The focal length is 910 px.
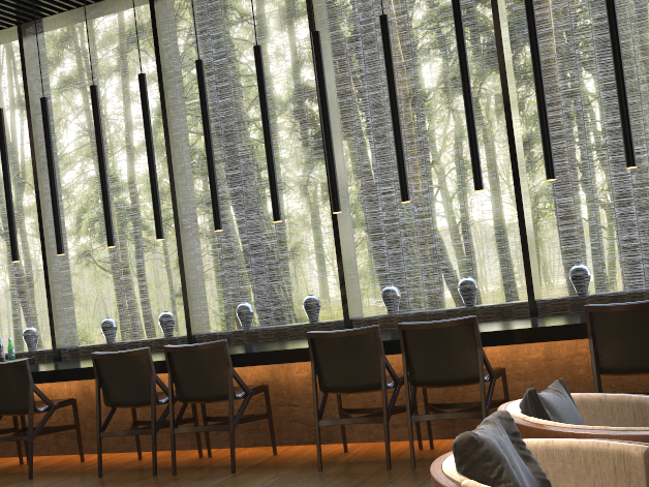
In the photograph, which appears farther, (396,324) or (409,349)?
(396,324)

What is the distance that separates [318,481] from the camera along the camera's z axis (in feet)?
16.8

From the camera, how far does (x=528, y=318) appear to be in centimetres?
633

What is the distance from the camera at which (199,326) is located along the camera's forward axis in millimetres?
8217

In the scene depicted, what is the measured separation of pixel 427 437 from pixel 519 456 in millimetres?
3724

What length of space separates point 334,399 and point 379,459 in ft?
2.64

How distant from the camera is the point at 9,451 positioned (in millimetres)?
7321

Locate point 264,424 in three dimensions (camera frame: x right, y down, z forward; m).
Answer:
(-0.43, 1.29, 6.48)

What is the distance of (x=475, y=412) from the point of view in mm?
5128

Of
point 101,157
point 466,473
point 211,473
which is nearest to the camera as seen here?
point 466,473

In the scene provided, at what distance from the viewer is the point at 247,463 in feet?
19.4

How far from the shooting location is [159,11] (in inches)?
326

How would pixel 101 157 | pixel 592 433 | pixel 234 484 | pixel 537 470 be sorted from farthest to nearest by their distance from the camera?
pixel 101 157, pixel 234 484, pixel 592 433, pixel 537 470

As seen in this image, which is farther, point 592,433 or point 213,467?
point 213,467

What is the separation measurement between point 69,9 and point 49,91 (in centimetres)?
80

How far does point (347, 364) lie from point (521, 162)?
2590 mm

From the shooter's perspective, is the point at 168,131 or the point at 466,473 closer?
the point at 466,473

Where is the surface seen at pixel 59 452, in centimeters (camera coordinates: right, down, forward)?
(-210, 166, 714)

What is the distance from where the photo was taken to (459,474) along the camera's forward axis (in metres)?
2.21

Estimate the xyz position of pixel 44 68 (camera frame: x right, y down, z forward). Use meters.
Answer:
(-2.69, -1.68, 8.73)

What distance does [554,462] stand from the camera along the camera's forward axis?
8.34ft

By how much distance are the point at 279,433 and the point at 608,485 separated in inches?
163

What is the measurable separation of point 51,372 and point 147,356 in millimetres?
1238
